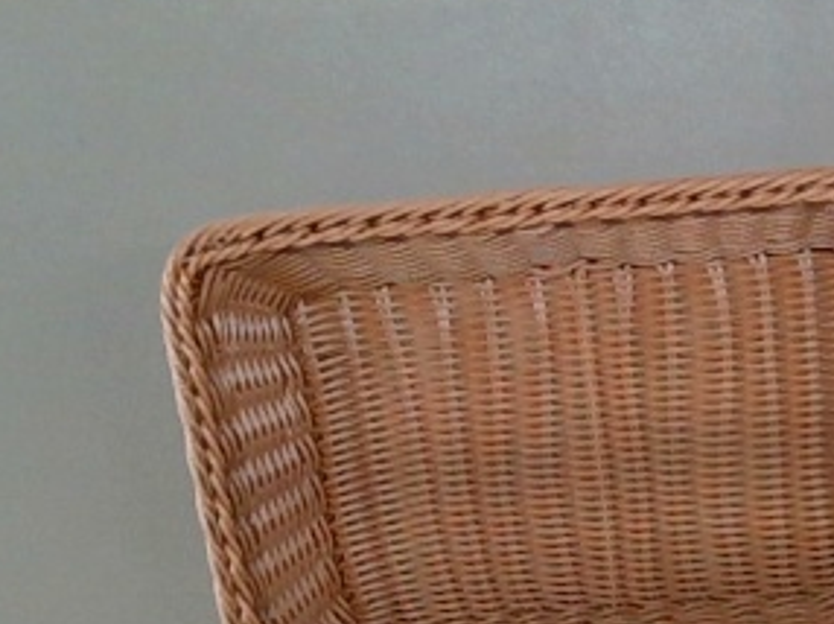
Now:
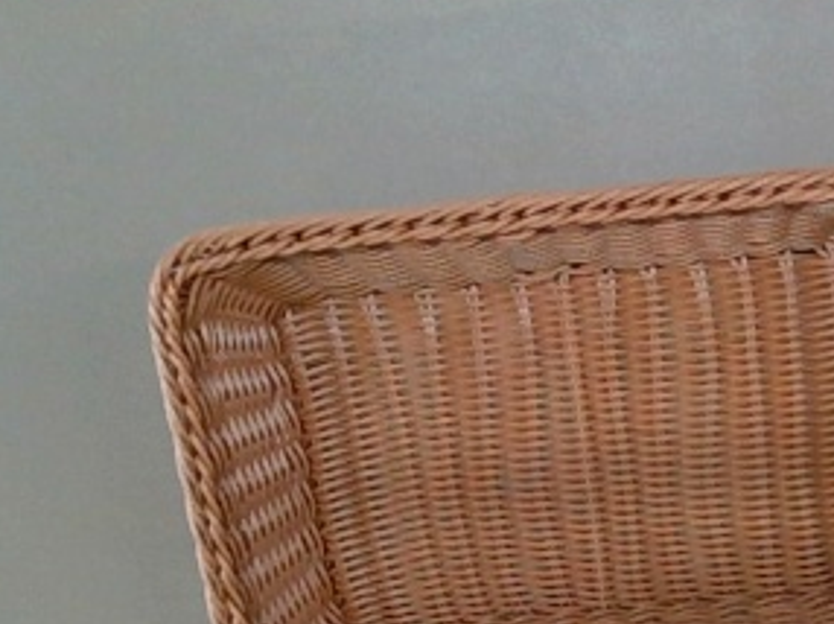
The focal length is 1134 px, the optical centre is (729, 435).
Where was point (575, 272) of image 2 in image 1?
[592, 267]
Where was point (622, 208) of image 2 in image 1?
[642, 204]
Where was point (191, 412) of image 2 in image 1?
[202, 403]
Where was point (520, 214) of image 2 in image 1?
[538, 208]
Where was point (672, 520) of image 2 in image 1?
[685, 519]
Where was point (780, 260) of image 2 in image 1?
[798, 259]
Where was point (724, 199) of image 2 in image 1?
[746, 197]
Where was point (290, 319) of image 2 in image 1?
[302, 310]
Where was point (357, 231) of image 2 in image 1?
[373, 223]
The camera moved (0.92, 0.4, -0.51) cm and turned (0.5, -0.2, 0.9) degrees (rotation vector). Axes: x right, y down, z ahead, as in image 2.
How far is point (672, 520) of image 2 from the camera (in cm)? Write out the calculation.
Same point in image 1: (685, 519)
Lens distortion: small
Without the rotation = (685, 519) rotated by (-0.5, 0.2, -0.9) degrees = (690, 530)
Shift in x = 690 - 672 = 18 px
Pixels from centre = 690 - 729 = -39 px
Depth = (focal length * move right - pixels from centre * move ahead) / shift = (1134 * 0.92 - (-39) * (-0.51)) / 18 = (1043.28 - 19.89) / 18 = 1023.39 / 18 = 56.9 cm
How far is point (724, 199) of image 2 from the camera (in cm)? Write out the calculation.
Same point in image 1: (746, 197)
Lens distortion: small
Without the rotation = (746, 197) rotated by (-0.5, 0.2, -0.9) degrees = (746, 207)
Shift in x = 746 - 724 = 22 px
Pixels from centre = 746 - 729 = 17 px
Depth = (focal length * move right - pixels from centre * move ahead) / shift = (1134 * 0.92 - 17 * (-0.51)) / 22 = (1043.28 - (-8.67)) / 22 = 1051.95 / 22 = 47.8 cm
